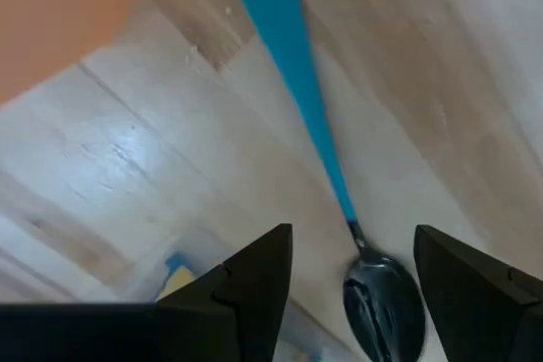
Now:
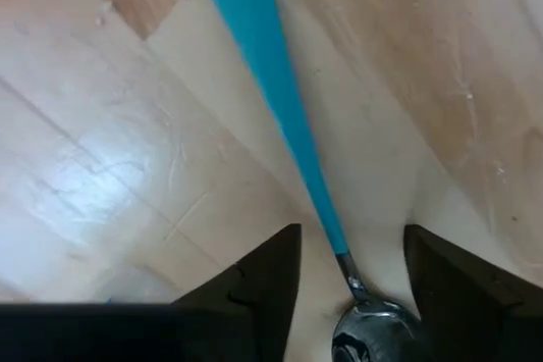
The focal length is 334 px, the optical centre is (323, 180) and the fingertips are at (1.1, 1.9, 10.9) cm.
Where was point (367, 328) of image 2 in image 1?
[368, 275]
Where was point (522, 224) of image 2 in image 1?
[481, 201]
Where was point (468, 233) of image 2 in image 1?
[443, 208]
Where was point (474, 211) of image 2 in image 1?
[447, 193]
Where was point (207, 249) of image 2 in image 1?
[251, 216]
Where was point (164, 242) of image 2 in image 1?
[220, 210]
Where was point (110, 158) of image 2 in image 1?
[186, 150]
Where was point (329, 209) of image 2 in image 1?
[344, 191]
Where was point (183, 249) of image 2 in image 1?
[234, 215]
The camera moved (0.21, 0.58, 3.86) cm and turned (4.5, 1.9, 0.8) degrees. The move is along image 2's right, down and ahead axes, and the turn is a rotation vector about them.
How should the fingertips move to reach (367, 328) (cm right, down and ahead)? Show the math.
Match in image 1: (368, 275)
Lens distortion: small
Corrected for the turn = (368, 275) rotated by (-4.5, -1.9, -0.8) degrees = (359, 303)
Shift in y = 303 - 328 = -25 px
Pixels from centre = 303 - 180 = 123 px
Depth = (focal length · move down - pixels from centre · move ahead) / shift = (334 · 0.58 - 123 · 3.86) / (-25) = (193.72 - 474.78) / (-25) = -281.06 / (-25) = 11.2 cm
Right of the camera = (x - centre x) · depth / focal length = (367 - 323) · 11.2 / 334 = 1.5 cm
Down from the camera = (y - centre y) · depth / focal length = (328 - 180) · 11.2 / 334 = 5.0 cm
From the fingertips = (right, down, depth) - fingertips = (1.5, 5.0, 11.2) - (1.1, 1.9, 10.9) = (0.4, 3.1, 0.3) cm
Between the fingers? no
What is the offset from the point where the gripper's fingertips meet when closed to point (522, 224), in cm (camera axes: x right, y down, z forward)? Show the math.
Match in image 1: (481, 201)
Lens distortion: small
Corrected for the turn = (481, 201) rotated by (-4.5, -1.9, -0.8) degrees = (469, 225)
Shift in x = 469 - 522 = -53 px
Pixels from centre = 469 - 323 = 146 px
Depth = (focal length · move right - pixels from centre · move ahead) / shift = (334 · 0.21 - 146 · 3.86) / (-53) = (70.14 - 563.56) / (-53) = -493.42 / (-53) = 9.3 cm
Right of the camera = (x - centre x) · depth / focal length = (522 - 323) · 9.3 / 334 = 5.5 cm
Down from the camera = (y - centre y) · depth / focal length = (224 - 180) · 9.3 / 334 = 1.2 cm
From the fingertips = (right, down, depth) - fingertips = (5.5, 1.2, 9.3) - (1.1, 1.9, 10.9) = (4.4, -0.7, -1.6) cm
Between the fingers? maybe
